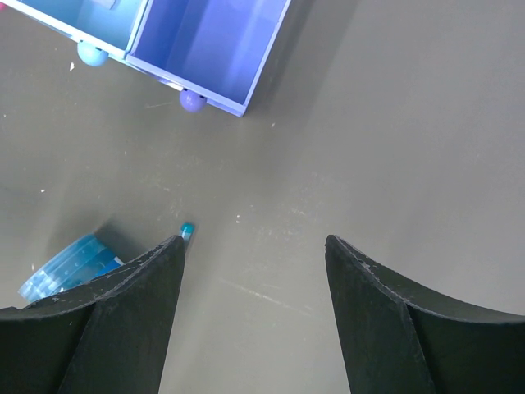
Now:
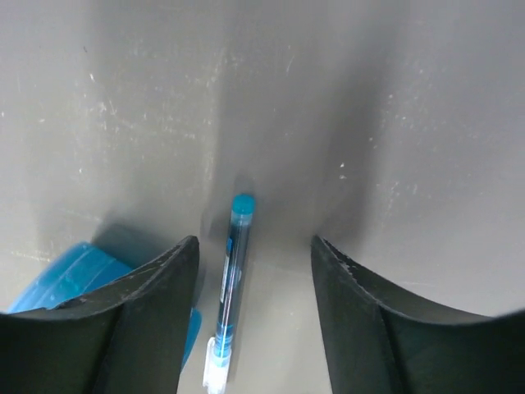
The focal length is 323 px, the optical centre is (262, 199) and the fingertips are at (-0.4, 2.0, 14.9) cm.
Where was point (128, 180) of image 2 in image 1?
[126, 204]
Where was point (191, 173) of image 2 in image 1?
[162, 207]
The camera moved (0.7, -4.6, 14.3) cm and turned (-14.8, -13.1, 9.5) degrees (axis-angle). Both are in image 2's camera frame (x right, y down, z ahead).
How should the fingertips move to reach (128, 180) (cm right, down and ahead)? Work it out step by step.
In image 1: (126, 204)
Lens distortion: small
Corrected for the turn = (126, 204) rotated by (14.8, 13.1, -9.5) degrees = (200, 137)
Parallax in x = 200 - 128 = 72 px
Pixels from centre = 200 - 262 = -62 px
Depth = (focal length * move right - pixels from centre * move ahead) / parallax = (323 * 0.7 - (-62) * 14.3) / 72 = (226.1 - (-886.6)) / 72 = 1112.7 / 72 = 15.5 cm
Right of the camera = (x - centre x) * depth / focal length = (128 - 262) * 15.5 / 323 = -6.4 cm
Down from the camera = (y - centre y) * depth / focal length = (180 - 199) * 15.5 / 323 = -0.9 cm
From the fingertips = (right, down, depth) - fingertips = (-6.4, -0.9, 15.5) - (-0.4, 2.0, 14.9) = (-6.0, -2.9, 0.6) cm
Between the fingers? no
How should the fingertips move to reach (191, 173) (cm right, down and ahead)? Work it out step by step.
In image 1: (162, 207)
Lens distortion: small
Corrected for the turn = (162, 207) rotated by (14.8, 13.1, -9.5) degrees = (233, 134)
Parallax in x = 233 - 191 = 42 px
Pixels from centre = 233 - 262 = -29 px
Depth = (focal length * move right - pixels from centre * move ahead) / parallax = (323 * 0.7 - (-29) * 14.3) / 42 = (226.1 - (-414.7)) / 42 = 640.8 / 42 = 15.3 cm
Right of the camera = (x - centre x) * depth / focal length = (191 - 262) * 15.3 / 323 = -3.4 cm
Down from the camera = (y - centre y) * depth / focal length = (173 - 199) * 15.3 / 323 = -1.2 cm
From the fingertips = (right, down, depth) - fingertips = (-3.4, -1.2, 15.3) - (-0.4, 2.0, 14.9) = (-3.0, -3.2, 0.4) cm
Between the fingers? no
